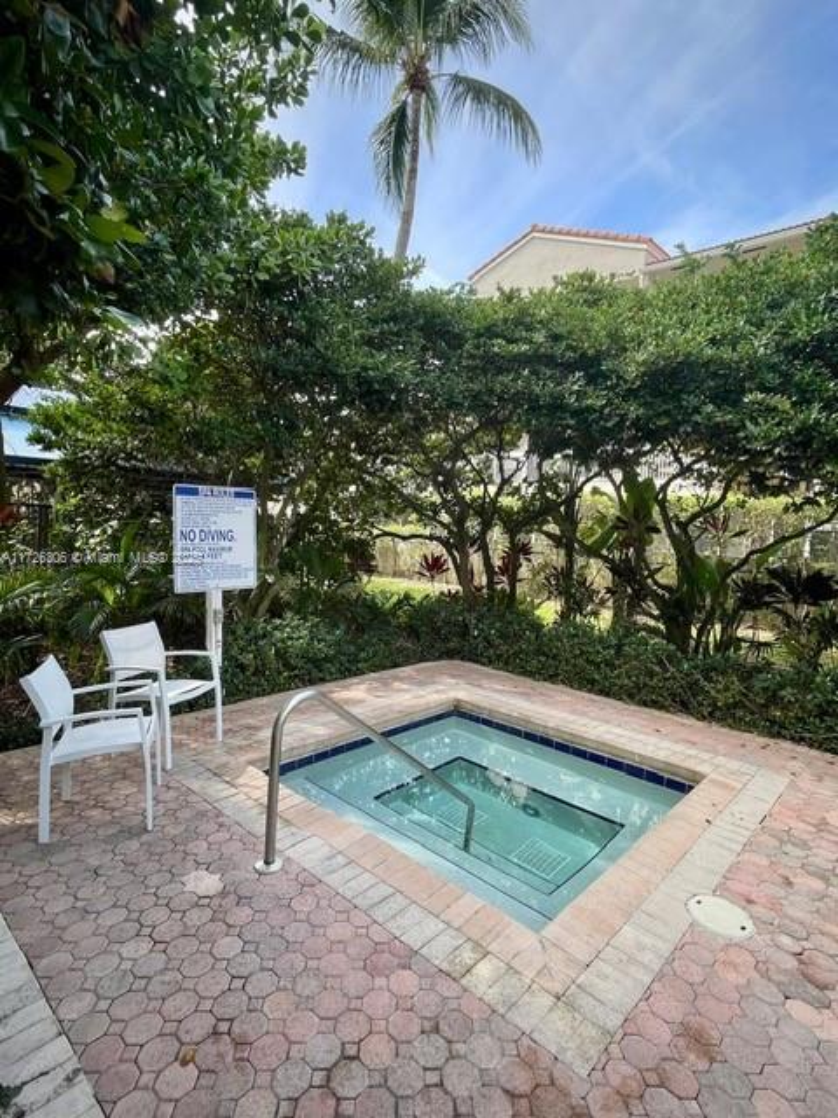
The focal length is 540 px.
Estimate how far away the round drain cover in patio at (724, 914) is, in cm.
257.4
